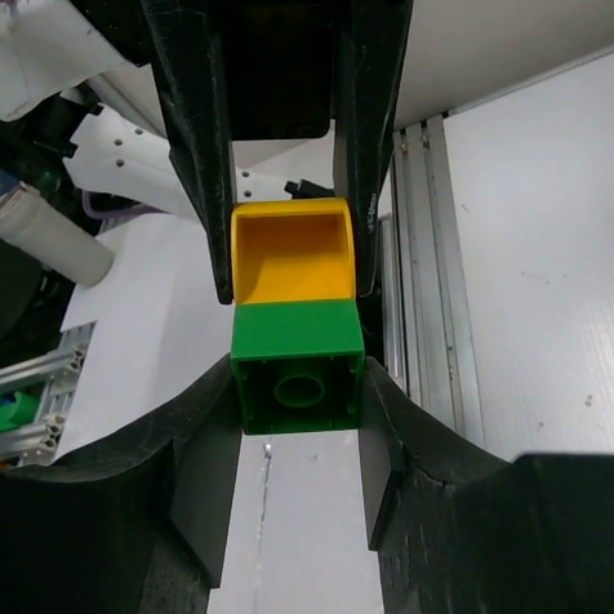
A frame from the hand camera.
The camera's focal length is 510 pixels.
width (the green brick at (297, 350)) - 32 millimeters.
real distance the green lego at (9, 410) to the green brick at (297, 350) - 847 millimeters.
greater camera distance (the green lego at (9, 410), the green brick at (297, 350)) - The green lego.
